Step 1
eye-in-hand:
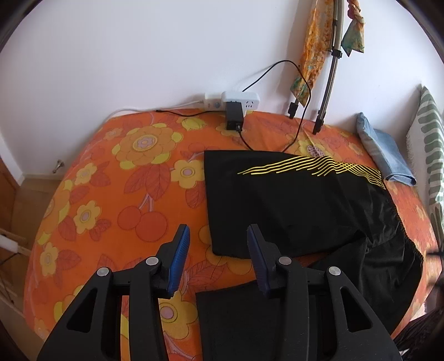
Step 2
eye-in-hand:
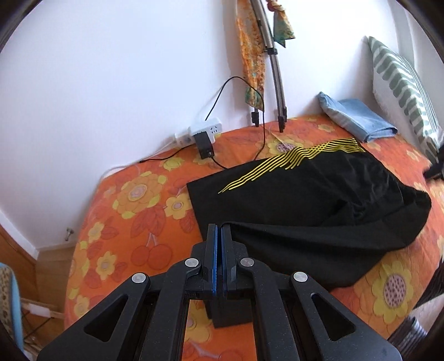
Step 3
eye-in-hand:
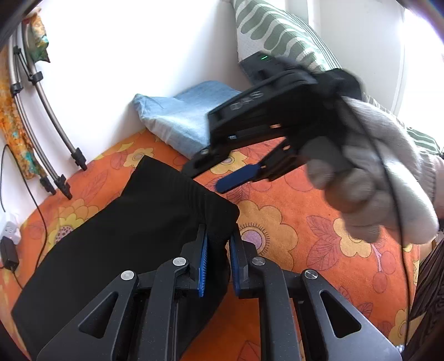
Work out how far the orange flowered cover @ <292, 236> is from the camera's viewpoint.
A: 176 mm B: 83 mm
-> A
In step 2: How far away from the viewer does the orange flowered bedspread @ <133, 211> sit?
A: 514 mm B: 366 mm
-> B
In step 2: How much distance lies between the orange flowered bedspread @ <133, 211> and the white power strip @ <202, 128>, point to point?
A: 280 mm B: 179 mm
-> A
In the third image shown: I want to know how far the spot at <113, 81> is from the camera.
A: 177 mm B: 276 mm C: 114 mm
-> B
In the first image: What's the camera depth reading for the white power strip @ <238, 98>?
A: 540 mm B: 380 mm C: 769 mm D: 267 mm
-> B
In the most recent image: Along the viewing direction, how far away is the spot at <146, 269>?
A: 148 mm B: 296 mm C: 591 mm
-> A
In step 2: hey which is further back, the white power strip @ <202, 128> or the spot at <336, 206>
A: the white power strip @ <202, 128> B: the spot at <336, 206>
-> A
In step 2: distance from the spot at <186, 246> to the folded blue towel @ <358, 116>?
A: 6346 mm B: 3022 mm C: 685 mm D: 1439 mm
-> C
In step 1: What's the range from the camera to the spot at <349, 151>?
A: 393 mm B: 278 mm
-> A
